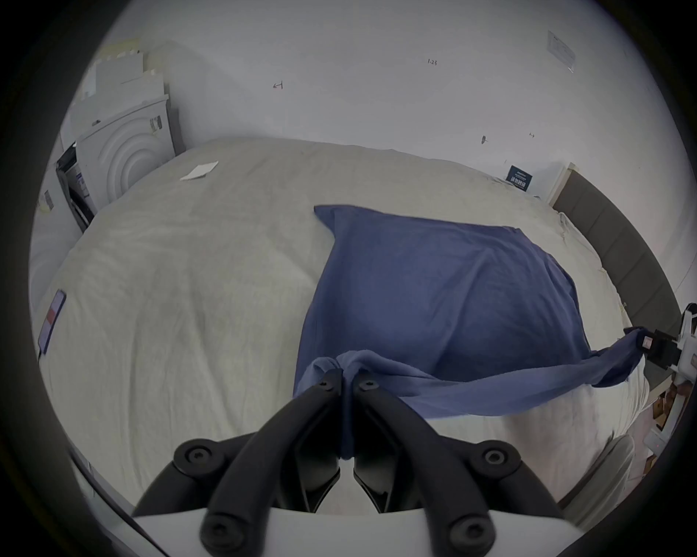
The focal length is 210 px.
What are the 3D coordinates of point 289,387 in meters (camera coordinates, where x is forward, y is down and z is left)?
(0.193, 0.113, 0.062)

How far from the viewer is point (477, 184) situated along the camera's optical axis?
66.5 cm

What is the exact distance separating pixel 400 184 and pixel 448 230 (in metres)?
0.22

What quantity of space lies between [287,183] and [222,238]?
0.22 meters

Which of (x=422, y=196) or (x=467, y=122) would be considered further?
(x=467, y=122)

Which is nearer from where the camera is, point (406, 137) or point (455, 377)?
point (455, 377)

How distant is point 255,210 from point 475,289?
420 mm

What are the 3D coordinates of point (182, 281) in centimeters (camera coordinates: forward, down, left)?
(24.7, 0.4, 24.7)

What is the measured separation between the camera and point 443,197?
1.684ft

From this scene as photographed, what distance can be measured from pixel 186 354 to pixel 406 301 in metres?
0.29

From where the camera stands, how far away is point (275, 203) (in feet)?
1.27

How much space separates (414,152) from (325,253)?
2.731ft

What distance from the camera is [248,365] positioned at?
0.20m

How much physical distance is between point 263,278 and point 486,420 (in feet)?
1.14

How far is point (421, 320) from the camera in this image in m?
0.26

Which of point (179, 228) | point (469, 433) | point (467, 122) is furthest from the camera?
point (467, 122)

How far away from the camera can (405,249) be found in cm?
34.1

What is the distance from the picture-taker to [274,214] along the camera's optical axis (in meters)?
0.36

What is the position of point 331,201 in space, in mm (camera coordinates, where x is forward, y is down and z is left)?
(413, -159, 35)

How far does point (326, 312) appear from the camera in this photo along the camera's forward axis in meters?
0.25

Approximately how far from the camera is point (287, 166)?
52.9 centimetres

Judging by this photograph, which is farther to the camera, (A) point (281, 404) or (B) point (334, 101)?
(B) point (334, 101)

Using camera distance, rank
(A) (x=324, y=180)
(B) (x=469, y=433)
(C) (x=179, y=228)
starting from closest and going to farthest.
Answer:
(B) (x=469, y=433)
(C) (x=179, y=228)
(A) (x=324, y=180)
